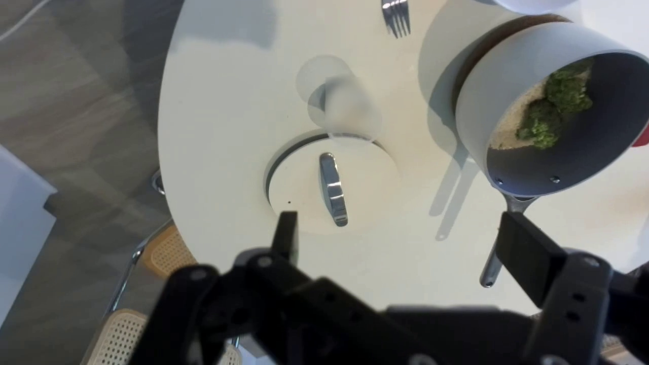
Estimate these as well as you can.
[INFO] range to the lid @ column 355, row 188: 58.3 cm
[INFO] 3D distance between the colourless cup @ column 353, row 109 and the point at column 6, row 79: 148.4 cm
[INFO] the colourless cup @ column 353, row 109 or the point at column 55, row 42 farther away: the point at column 55, row 42
[INFO] farther from camera (the point at column 587, row 195 vs the point at column 11, row 153): the point at column 11, row 153
[INFO] depth excess of the point at column 227, row 262 over the point at column 336, row 342: 60.2 cm
